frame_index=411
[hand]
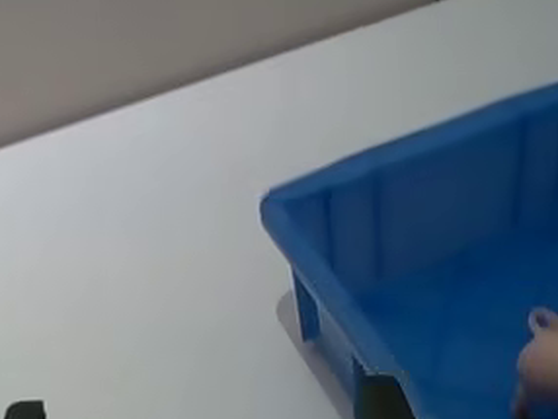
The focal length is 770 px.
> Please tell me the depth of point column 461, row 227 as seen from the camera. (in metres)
Roughly 0.365 m.
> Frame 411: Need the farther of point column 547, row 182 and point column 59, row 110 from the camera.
That would be point column 59, row 110.
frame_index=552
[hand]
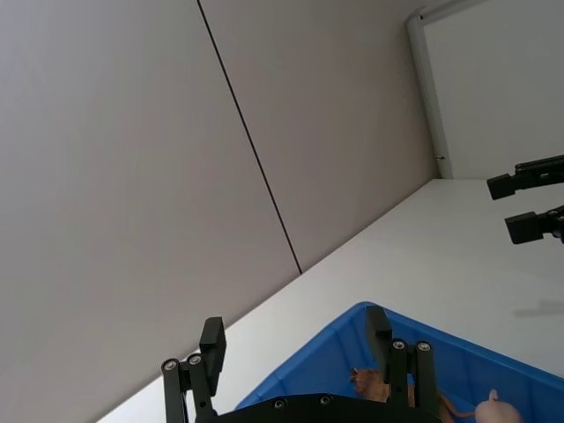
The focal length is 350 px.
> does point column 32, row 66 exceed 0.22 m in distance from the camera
yep
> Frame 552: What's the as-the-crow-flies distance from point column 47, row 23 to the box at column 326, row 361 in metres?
0.482 m
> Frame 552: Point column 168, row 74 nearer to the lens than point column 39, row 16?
nope
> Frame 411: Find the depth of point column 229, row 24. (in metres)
I'd say 0.526 m.
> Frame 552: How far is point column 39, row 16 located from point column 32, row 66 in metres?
My estimate is 0.057 m.
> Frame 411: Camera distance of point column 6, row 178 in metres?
That's 0.460 m.
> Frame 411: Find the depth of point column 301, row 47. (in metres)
Close to 0.545 m.
